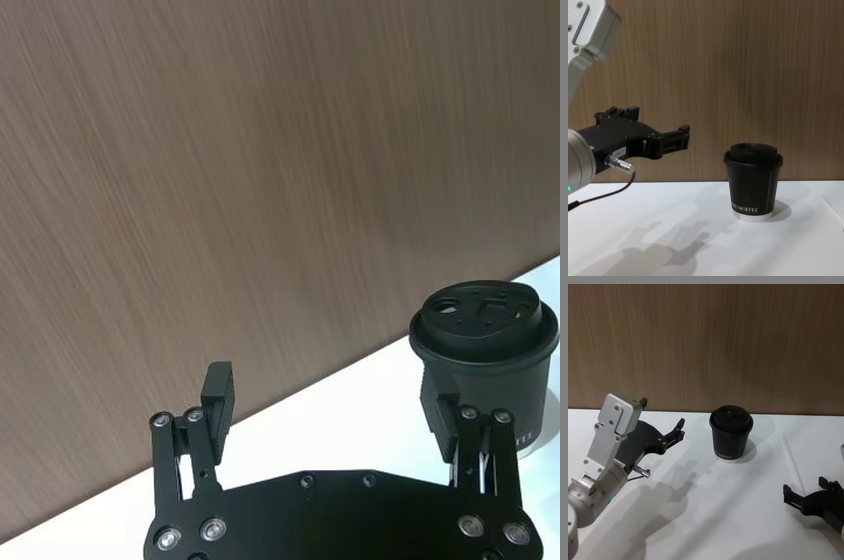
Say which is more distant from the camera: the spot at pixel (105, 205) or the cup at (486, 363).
the spot at pixel (105, 205)
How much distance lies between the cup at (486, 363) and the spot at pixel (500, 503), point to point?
0.152 m
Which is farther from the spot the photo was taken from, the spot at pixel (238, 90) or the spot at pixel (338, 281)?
the spot at pixel (338, 281)
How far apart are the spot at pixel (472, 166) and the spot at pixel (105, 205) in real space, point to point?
0.334 m
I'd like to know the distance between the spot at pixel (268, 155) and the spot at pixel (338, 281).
0.131 m
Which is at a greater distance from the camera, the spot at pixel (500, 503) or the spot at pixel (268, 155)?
the spot at pixel (268, 155)
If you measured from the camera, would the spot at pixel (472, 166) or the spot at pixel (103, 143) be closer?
the spot at pixel (103, 143)
